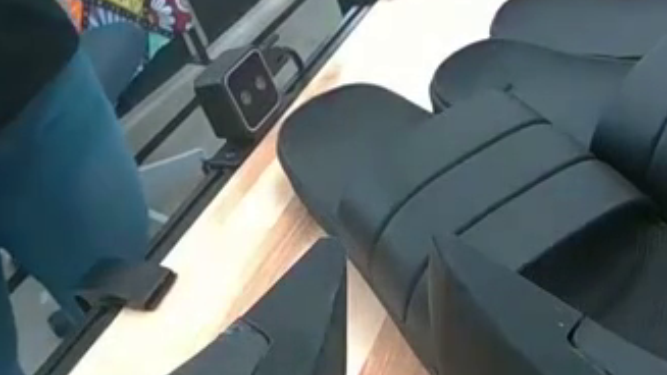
### I'm trying to tell which is farther from the camera, pixel (x=629, y=194) or pixel (x=276, y=320). Reply in plain English.
Pixel (x=629, y=194), I'd say.

### distance from camera to pixel (x=260, y=133), in inches? Reply in plain English.
16.9 in, roughly.

### Work out how far pixel (x=225, y=204) is from the camera's viewpoint. Report lengths in inches. Reply in plain English.
15.2 in or so.

### Relative to the camera, is pixel (x=188, y=310) nearer than pixel (x=629, y=270)? Return a boolean.
false

### how far away is pixel (x=202, y=221) from the camera in this shot
Report lengths in inches. Reply in plain English.
Around 15.0 in.

